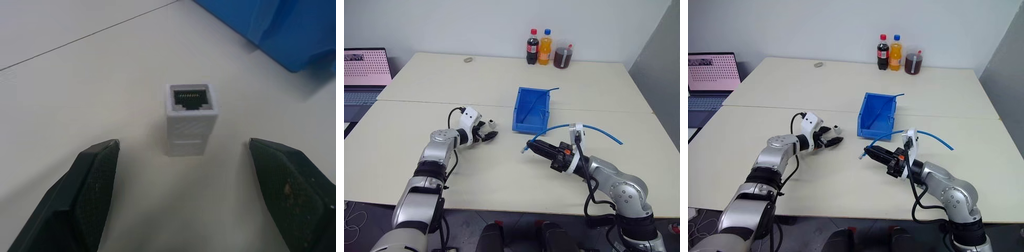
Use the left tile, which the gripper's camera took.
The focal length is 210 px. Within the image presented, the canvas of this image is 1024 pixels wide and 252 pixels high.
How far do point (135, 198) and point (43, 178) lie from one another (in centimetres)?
4.5

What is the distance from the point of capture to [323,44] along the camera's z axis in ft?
0.360

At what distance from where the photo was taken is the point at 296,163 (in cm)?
6.8

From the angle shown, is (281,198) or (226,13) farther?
(226,13)

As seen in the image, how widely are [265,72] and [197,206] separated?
0.105 meters

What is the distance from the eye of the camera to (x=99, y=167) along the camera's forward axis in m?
0.074

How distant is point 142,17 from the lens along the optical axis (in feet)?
0.578

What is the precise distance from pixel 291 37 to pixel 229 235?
0.378 ft

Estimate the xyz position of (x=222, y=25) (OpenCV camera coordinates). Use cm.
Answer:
(4.6, -8.6, 17.3)

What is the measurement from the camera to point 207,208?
9.1 centimetres

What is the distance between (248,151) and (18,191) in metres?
0.111

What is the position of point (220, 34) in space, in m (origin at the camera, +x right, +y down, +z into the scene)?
(0.042, -0.074, 0.165)

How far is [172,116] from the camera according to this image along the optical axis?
0.081m

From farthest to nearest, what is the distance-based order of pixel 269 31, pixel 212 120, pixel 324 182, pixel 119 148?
1. pixel 269 31
2. pixel 119 148
3. pixel 212 120
4. pixel 324 182

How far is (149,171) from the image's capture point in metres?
0.099

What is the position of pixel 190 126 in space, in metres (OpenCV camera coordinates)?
(0.009, 0.000, 0.086)

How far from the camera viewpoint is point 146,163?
10.1cm

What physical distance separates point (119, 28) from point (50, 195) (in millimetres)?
145

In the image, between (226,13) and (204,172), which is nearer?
(204,172)

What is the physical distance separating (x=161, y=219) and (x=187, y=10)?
17.4 centimetres

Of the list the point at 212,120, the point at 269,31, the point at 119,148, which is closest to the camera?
the point at 212,120

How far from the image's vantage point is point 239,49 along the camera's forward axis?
0.509 feet
